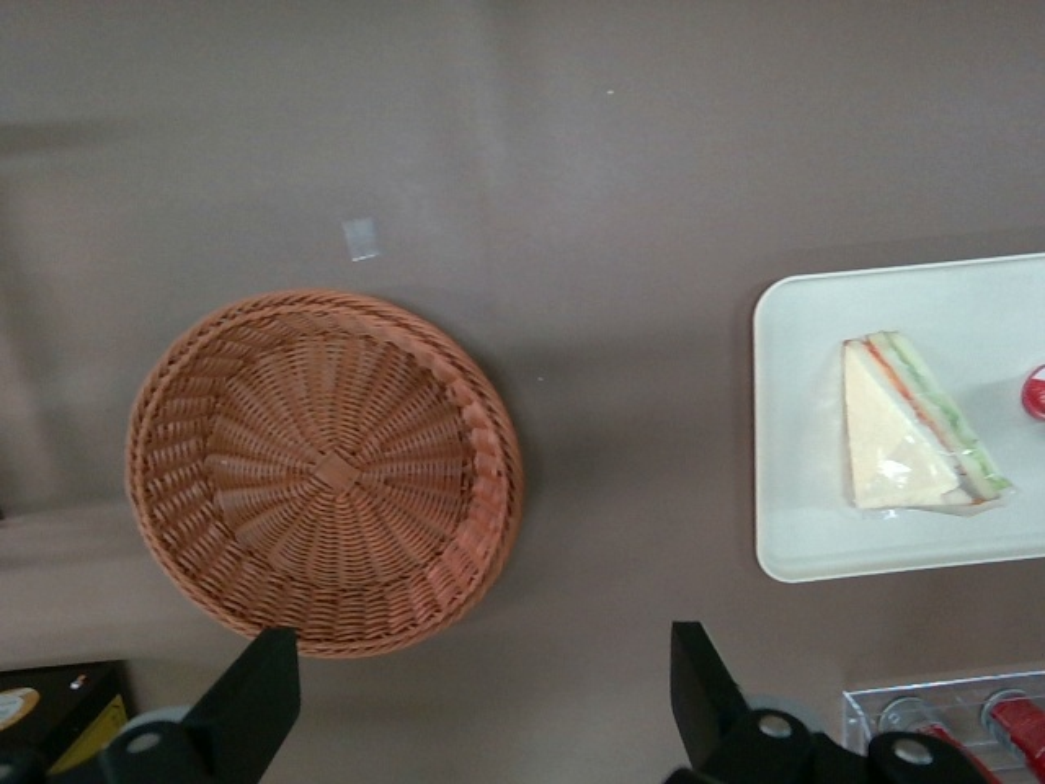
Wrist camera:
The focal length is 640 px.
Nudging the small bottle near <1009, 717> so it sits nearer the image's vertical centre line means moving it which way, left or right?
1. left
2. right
1
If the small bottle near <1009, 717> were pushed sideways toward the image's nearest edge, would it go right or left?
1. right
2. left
1
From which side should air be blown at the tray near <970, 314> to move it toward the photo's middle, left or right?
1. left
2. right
2
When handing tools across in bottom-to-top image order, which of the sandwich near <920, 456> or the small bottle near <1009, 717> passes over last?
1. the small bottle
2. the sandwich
2
